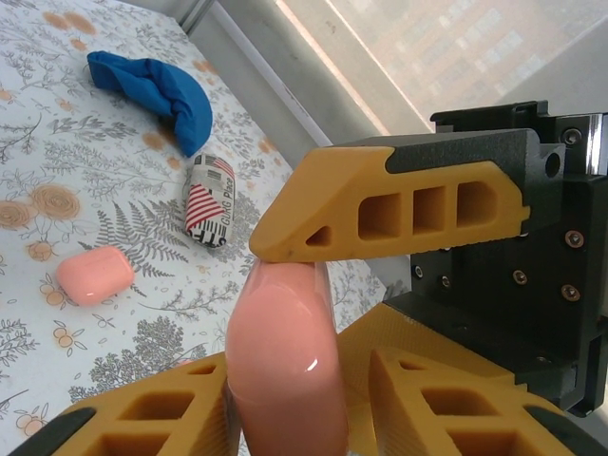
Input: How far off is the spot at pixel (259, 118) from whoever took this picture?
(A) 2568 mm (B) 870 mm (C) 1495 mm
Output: B
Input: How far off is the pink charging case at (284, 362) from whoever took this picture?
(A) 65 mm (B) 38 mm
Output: A
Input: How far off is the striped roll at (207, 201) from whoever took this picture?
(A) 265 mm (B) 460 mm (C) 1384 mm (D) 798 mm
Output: B
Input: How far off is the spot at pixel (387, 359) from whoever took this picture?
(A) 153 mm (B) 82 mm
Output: B
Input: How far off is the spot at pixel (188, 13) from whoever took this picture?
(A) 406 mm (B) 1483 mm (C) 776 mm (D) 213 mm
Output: C
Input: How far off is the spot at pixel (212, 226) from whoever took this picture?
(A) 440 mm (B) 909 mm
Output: A
